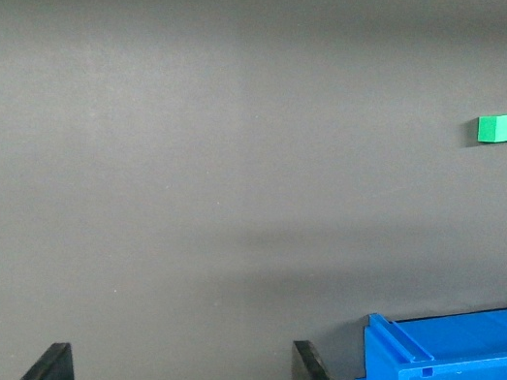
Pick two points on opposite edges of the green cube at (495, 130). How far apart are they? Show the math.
True size ≈ 3.7 cm
Endpoints: (495, 115), (495, 142)
Size in the image = 142 - 115 = 27 px
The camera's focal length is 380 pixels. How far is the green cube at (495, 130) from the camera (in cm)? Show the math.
Distance = focal length × true size / size in the image = 380 × 3.7 / 27 = 52.1 cm
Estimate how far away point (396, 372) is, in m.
0.47
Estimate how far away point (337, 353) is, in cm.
61.8
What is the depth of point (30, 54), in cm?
51.4
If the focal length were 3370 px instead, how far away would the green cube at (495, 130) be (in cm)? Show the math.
Distance = focal length × true size / size in the image = 3370 × 3.7 / 27 = 461.8 cm
